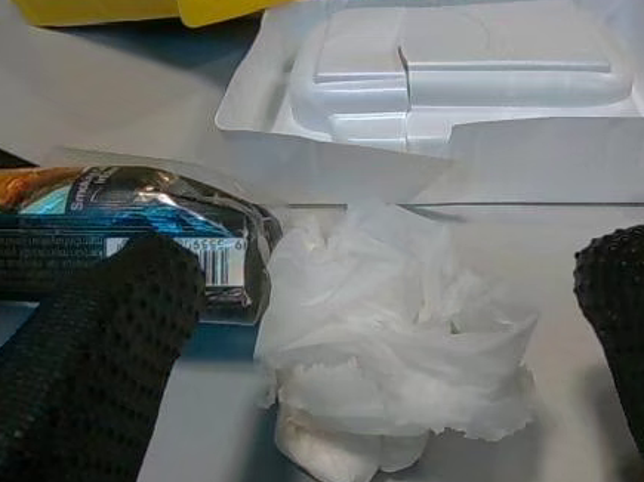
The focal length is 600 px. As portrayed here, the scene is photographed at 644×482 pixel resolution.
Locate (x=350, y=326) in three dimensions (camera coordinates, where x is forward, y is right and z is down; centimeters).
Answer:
(11.0, 0.5, 1.5)

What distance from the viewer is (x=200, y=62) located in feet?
0.883

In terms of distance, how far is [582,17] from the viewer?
0.646 ft

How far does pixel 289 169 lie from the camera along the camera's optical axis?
17.6 cm

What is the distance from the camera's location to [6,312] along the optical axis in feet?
0.486

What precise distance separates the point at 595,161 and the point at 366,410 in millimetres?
95

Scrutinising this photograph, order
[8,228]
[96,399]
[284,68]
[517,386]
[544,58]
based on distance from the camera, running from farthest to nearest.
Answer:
1. [284,68]
2. [544,58]
3. [8,228]
4. [517,386]
5. [96,399]

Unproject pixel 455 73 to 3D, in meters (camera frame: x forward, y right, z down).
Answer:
(0.175, 0.040, -0.050)

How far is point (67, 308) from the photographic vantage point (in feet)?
0.237

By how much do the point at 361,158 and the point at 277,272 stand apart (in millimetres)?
59

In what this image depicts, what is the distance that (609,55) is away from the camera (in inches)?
6.82

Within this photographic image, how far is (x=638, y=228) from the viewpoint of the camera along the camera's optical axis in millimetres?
91

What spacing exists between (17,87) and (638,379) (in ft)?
0.891

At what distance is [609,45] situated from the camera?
17.9 centimetres

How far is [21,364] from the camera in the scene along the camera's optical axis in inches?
2.54

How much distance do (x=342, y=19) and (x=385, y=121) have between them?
6.4cm

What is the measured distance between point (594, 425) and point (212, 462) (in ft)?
0.256

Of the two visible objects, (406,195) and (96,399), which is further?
(406,195)

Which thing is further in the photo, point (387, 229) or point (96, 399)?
point (387, 229)

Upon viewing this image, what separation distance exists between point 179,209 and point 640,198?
0.123 metres

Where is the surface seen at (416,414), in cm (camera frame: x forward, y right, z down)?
(10.8, 1.7, 3.1)

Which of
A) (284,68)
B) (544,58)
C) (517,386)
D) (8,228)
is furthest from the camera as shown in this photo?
(284,68)

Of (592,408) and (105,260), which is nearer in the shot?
(105,260)
